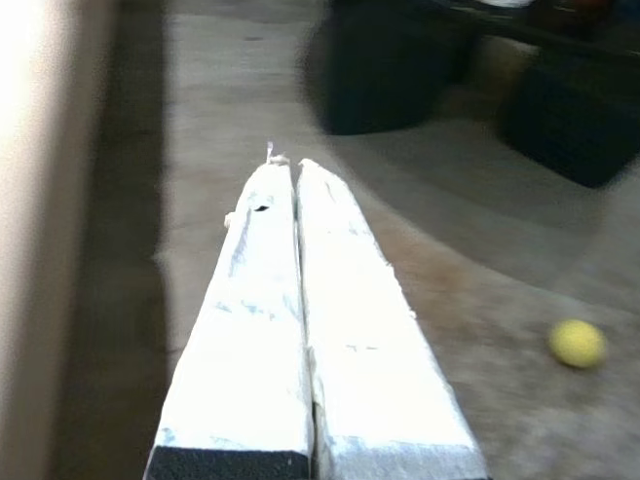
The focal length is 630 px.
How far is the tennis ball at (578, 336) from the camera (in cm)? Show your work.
Actual span: about 7.1 cm
Opposite edges: (572, 368), (582, 320)
Span in the image = sqrt((582 - 572)^2 + (368 - 320)^2) = 49 px
Depth = focal length * actual span / span in the image = 630 * 7.1 / 49 = 91.3 cm
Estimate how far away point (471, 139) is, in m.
1.266
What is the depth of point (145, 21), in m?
1.441
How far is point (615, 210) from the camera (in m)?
1.166
